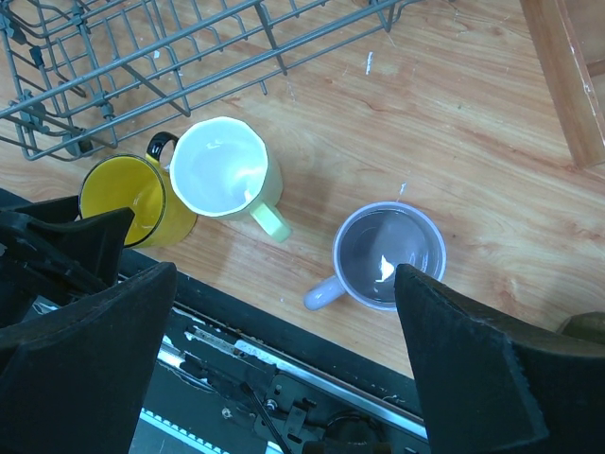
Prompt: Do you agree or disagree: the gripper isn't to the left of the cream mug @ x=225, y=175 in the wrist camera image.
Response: Agree.

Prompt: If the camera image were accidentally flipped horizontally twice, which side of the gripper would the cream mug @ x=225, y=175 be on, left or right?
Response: Left.

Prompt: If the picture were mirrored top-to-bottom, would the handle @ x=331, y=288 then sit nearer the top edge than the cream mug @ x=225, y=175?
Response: Yes.

